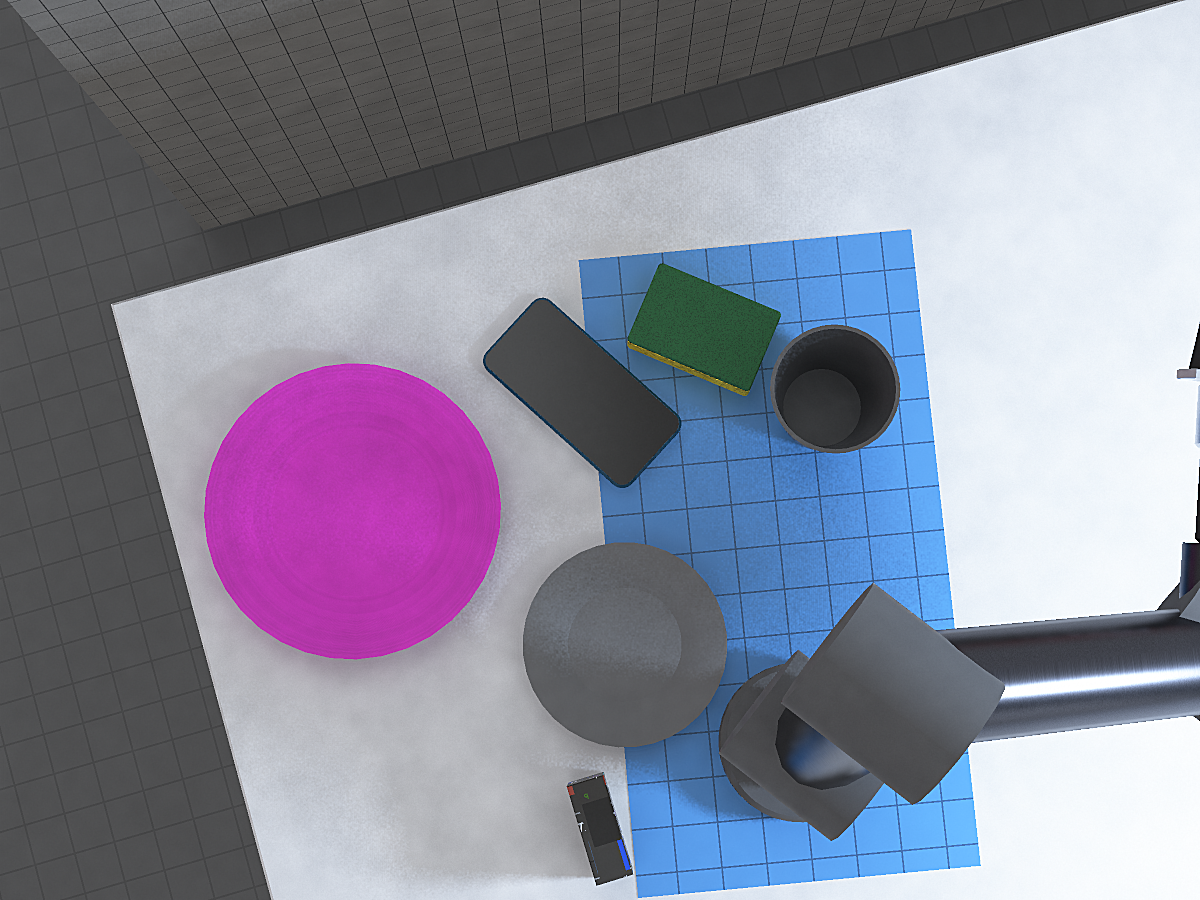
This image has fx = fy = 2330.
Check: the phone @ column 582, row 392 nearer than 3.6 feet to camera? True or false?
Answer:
false
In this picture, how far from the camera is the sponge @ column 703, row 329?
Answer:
5.6 feet
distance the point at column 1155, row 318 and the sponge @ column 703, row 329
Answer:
1.1 feet
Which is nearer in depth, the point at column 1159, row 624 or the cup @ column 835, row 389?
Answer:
the point at column 1159, row 624
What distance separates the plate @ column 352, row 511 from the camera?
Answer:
5.6 feet
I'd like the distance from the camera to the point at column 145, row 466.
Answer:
8.3 feet
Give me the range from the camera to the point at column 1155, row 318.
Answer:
5.7 feet
